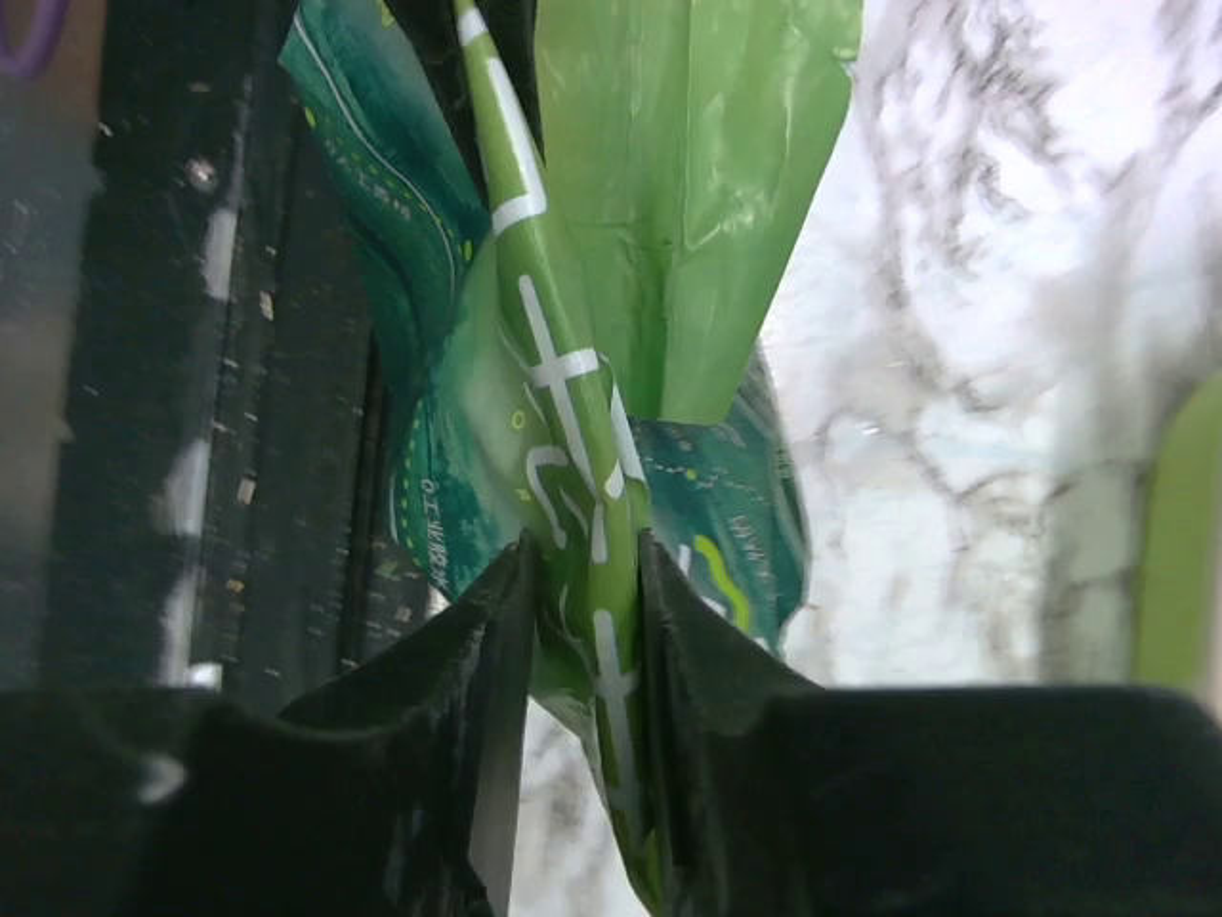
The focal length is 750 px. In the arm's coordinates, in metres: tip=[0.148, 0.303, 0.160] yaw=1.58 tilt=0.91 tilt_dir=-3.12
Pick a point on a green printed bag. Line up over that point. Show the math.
Green printed bag: at (516, 319)
Spot straight below the gripper: (585, 561)
Offset right in the image ≈ -0.008 m
Offset up in the image ≈ 0.039 m
Image right, in the arm's axes = (cos(yaw), sin(yaw)) = (cos(1.58), sin(1.58)) = (-0.009, 1.000)
Image up, in the arm's axes = (-sin(yaw), cos(yaw)) = (-1.000, -0.009)
Move = offset right × image right + offset up × image up = -0.008 × (-0.009, 1.000) + 0.039 × (-1.000, -0.009) = (-0.039, -0.008) m
Goal = tip + move = (0.148, 0.303) + (-0.039, -0.008) = (0.109, 0.295) m
Distance to move = √((-0.039)² + (-0.008)²) = 0.040 m
Lined up before moving (within 0.02 m)? 0.040 ≥ 0.02, so no
